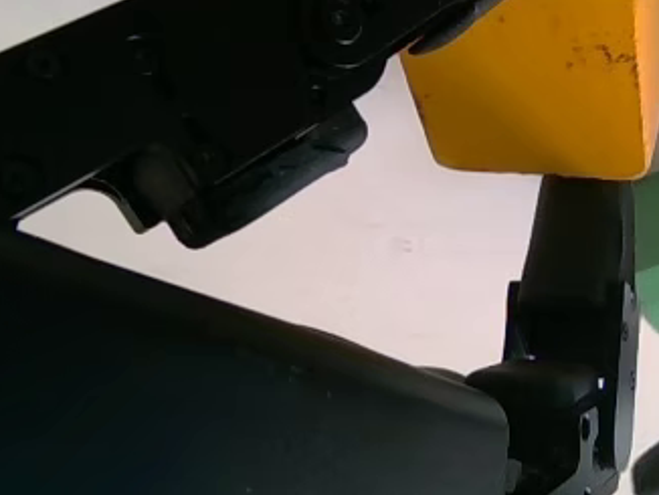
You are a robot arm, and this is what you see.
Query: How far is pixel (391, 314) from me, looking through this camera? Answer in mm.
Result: about 422 millimeters
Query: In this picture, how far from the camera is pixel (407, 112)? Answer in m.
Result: about 0.315 meters
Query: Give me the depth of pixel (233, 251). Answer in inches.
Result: about 16.1 inches
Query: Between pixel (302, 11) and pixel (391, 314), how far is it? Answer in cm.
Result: about 33.8 centimeters
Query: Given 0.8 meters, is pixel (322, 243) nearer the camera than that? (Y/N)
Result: Y
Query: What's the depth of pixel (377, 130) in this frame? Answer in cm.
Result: about 32.7 centimeters
